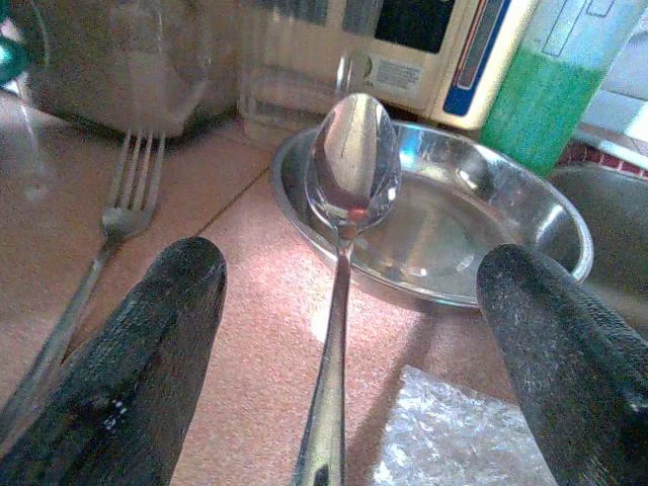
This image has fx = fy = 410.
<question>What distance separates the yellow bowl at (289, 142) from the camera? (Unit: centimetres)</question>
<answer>No yellow bowl in view, so I can't say.</answer>
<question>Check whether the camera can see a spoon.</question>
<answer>Yes</answer>
